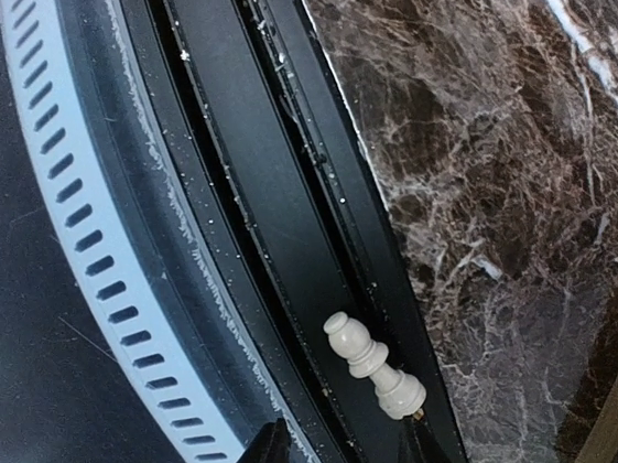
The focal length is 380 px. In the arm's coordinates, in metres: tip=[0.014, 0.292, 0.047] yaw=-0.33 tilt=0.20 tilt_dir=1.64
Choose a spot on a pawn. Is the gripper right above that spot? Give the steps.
Pawn: pixel (400, 392)
Spot straight below the gripper: (352, 367)
Error right in the image: about 0.016 m
Error up in the image: about -0.002 m
Image right, in the arm's axes = (cos(yaw), sin(yaw)) = (cos(-0.33), sin(-0.33)) = (0.946, -0.324)
Image up, in the arm's axes = (-sin(yaw), cos(yaw)) = (0.324, 0.946)
Move = error right * image right + error up * image up = 0.016 * (0.946, -0.324) + (-0.002) * (0.324, 0.946) = (0.014, -0.007) m
New position = tip + move = (0.014, 0.292) + (0.014, -0.007) = (0.028, 0.285) m
Length of the move = sqrt(0.014^2 + (-0.007)^2) = 0.016 m
Lined up (within 0.02 m)? 0.016 < 0.02, so yes
